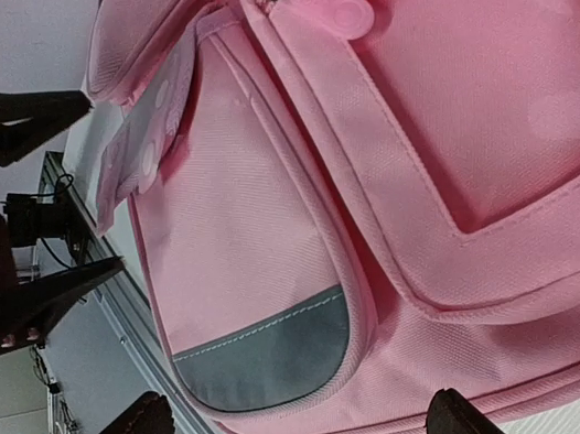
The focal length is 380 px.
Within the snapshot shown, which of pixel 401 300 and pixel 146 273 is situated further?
pixel 146 273

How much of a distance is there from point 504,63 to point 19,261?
3.215ft

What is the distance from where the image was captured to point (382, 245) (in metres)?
0.106

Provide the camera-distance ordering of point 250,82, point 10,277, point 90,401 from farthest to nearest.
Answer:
point 90,401 > point 10,277 > point 250,82

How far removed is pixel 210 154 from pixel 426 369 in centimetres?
10.8

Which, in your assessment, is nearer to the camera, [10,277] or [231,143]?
[231,143]

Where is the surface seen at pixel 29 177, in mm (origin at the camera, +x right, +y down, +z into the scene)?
(-572, -87, 698)

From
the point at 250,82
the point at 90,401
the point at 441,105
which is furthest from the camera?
the point at 90,401

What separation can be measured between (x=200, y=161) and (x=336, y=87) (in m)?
0.062

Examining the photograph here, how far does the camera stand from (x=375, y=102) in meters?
0.104

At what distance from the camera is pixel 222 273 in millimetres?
139

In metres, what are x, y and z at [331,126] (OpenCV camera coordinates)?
(0.012, -0.027, 0.111)

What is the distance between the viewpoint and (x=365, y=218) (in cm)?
10.7

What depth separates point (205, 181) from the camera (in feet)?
0.465

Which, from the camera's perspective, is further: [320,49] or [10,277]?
[10,277]

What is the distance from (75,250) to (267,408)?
58.7cm

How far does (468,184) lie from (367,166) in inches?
1.14

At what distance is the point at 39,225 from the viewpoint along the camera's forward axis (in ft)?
1.838

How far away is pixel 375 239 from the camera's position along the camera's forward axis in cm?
10.6

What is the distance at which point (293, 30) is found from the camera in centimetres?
11.5

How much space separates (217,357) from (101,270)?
0.188 ft

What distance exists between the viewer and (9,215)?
50.1 cm

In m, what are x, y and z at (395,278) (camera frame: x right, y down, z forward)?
(0.030, 0.017, 0.105)
